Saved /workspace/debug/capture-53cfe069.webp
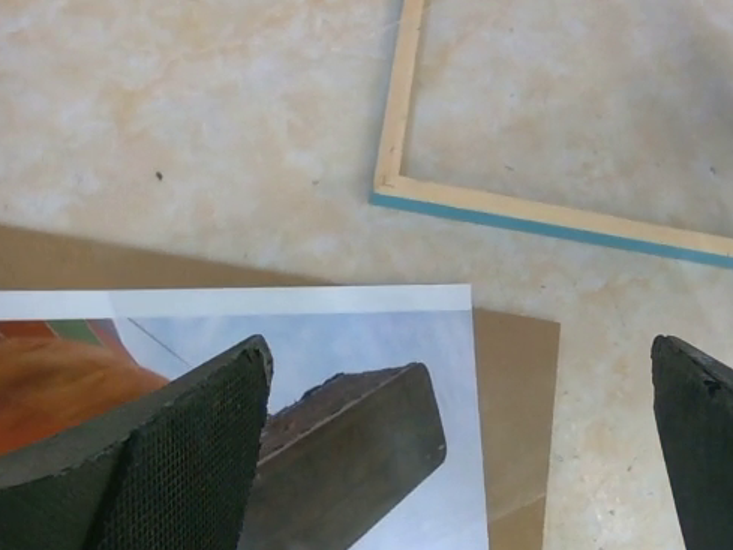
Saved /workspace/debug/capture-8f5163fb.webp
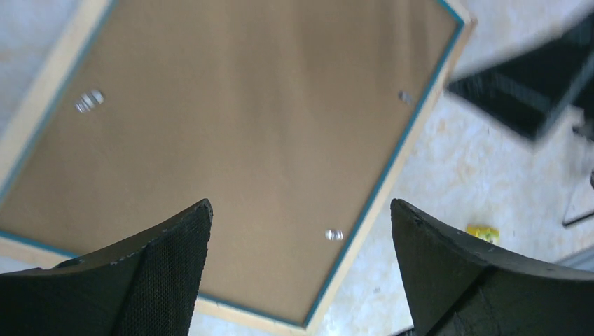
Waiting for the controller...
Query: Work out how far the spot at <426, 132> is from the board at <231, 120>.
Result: Approx. 0.245 metres
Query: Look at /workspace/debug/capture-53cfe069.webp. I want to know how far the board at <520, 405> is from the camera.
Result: Approx. 0.387 metres
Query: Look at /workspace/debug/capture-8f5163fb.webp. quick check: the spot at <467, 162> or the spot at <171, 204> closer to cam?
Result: The spot at <171, 204>
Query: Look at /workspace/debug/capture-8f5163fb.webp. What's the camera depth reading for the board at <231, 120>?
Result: Approx. 0.296 metres
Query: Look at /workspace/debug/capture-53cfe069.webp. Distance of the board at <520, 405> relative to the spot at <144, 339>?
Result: Approx. 0.221 metres
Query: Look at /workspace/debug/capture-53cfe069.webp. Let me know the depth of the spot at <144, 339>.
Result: Approx. 0.383 metres
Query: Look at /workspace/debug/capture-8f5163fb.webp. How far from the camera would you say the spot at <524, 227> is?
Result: Approx. 0.488 metres
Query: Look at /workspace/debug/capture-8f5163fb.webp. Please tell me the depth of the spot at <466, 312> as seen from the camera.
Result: Approx. 0.080 metres
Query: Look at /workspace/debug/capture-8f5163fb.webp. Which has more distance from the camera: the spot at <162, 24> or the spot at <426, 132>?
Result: The spot at <426, 132>
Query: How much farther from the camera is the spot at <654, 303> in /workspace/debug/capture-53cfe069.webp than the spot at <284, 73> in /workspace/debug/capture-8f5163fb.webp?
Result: 0.105 metres
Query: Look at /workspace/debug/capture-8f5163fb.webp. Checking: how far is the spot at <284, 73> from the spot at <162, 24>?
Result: Approx. 0.117 metres
